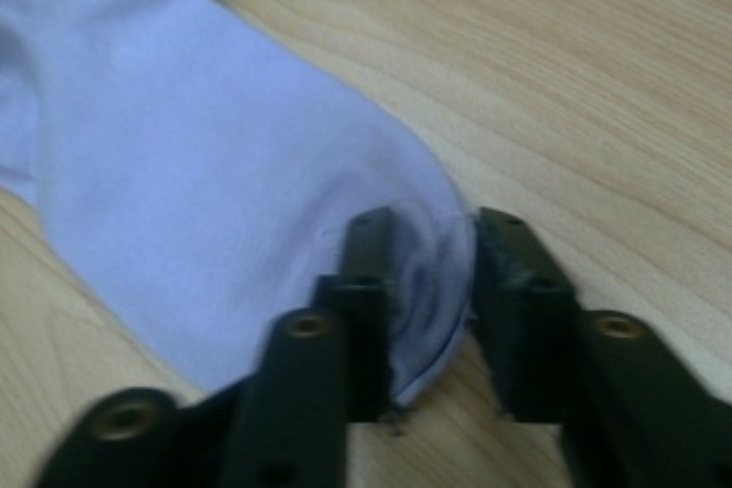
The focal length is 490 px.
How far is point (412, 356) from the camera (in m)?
0.10
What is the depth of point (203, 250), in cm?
11.0
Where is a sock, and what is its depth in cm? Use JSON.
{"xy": [196, 158], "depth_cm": 12.4}
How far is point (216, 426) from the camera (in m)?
0.06
